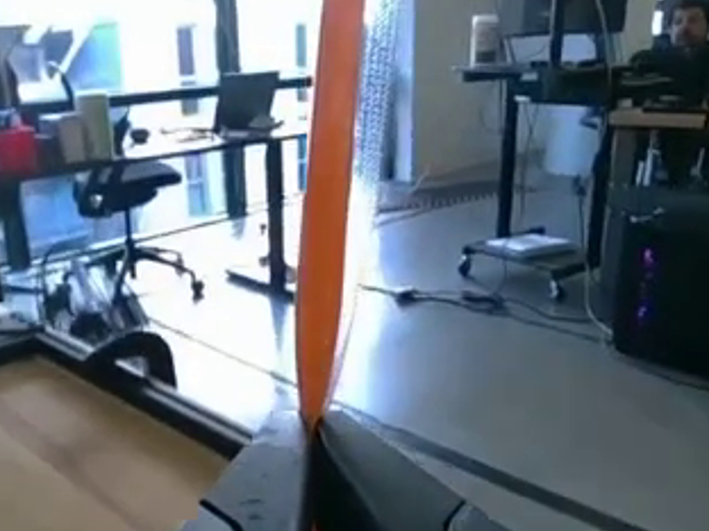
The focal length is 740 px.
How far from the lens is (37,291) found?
2757 millimetres

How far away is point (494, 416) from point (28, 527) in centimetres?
212.4

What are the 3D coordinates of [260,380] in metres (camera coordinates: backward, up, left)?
(-2.561, -0.403, 0.336)

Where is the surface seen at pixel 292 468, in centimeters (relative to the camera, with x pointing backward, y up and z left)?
(-8.2, -2.3, 0.7)

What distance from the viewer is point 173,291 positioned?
3.443 meters

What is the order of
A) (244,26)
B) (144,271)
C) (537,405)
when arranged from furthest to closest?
(244,26) > (144,271) > (537,405)

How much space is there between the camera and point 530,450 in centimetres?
223.5

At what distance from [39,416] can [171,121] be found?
356.0cm

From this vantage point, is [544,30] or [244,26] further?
[244,26]

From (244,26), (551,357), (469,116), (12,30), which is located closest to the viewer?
(551,357)

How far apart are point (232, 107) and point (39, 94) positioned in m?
1.094

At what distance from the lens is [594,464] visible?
7.105ft

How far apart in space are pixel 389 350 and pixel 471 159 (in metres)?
2.700

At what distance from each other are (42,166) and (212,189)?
192.6cm

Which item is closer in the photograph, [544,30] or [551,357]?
[551,357]

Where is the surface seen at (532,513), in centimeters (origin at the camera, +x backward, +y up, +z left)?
(-192.2, -63.4, -44.5)

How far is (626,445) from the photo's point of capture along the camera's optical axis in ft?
7.459

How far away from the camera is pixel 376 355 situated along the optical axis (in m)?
2.875

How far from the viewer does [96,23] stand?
3641mm

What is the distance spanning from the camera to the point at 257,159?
14.394 ft

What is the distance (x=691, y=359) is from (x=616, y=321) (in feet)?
0.984

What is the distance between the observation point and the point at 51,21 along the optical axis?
3.469 meters
